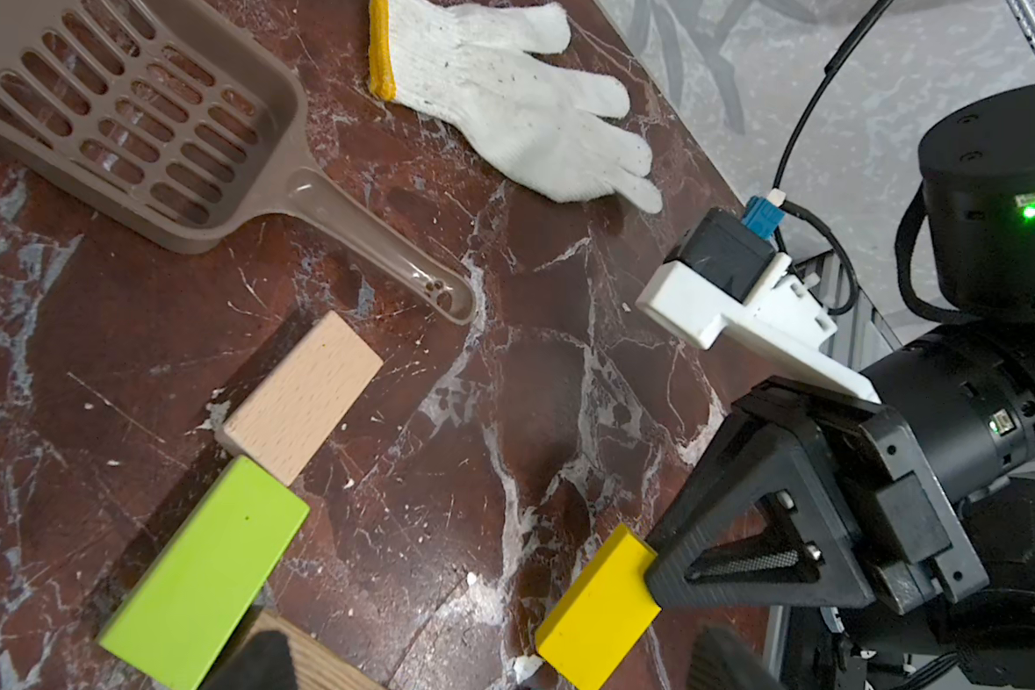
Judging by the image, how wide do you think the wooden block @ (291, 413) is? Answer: 2.9 cm
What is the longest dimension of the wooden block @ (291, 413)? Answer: 5.8 cm
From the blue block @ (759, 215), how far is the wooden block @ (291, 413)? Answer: 19.7 cm
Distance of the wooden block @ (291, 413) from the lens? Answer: 21.1 cm
